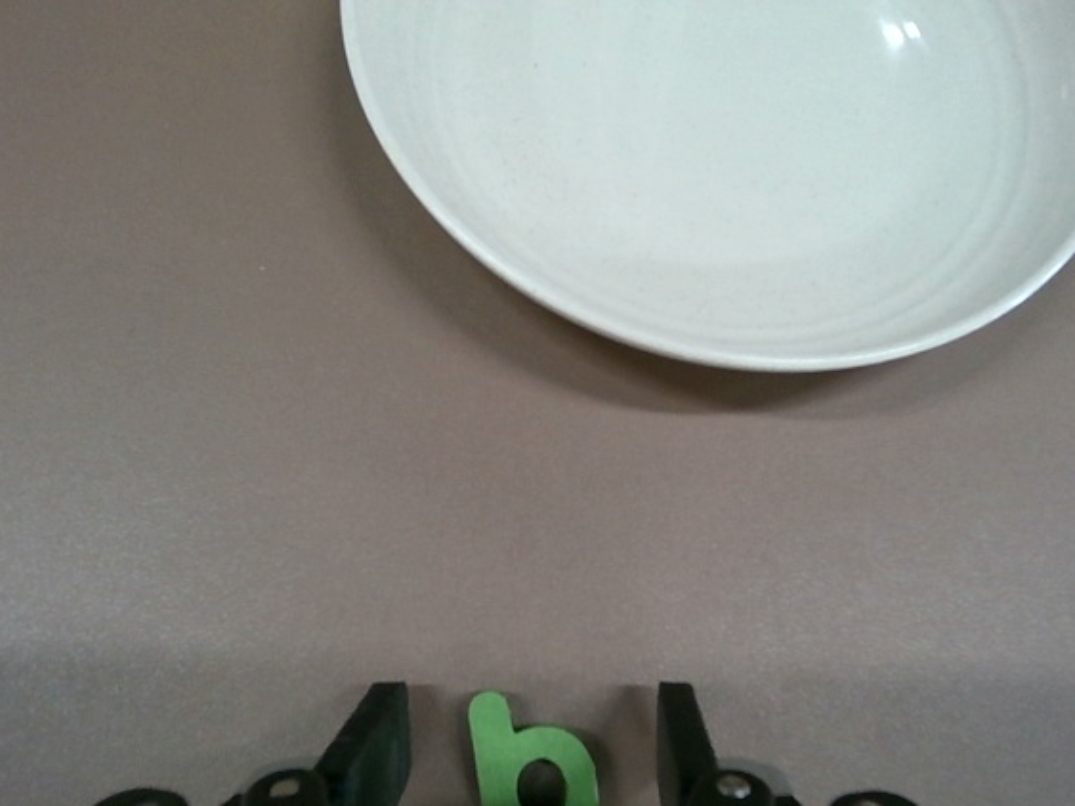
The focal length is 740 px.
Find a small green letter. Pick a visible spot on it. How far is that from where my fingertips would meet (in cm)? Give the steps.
Where the fingertips would meet: at (532, 746), depth ~ 16.4 cm
Small green letter: at (503, 749), depth ~ 15.1 cm
Forward = object depth - fingertip depth = 15.1 - 16.4 = -1.3 cm
Right of the fingertips ~ -0.5 cm
Down from the fingertips ~ -0.5 cm
Distance = sqrt(forward**2 + right**2 + down**2) = sqrt((-1.3)**2 + (-0.5)**2 + (-0.5)**2) = 1.5 cm
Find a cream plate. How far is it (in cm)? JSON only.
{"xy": [739, 182], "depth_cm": 19.8}
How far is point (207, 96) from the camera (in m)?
0.19
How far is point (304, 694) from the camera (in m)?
0.16
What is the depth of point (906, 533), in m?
0.18
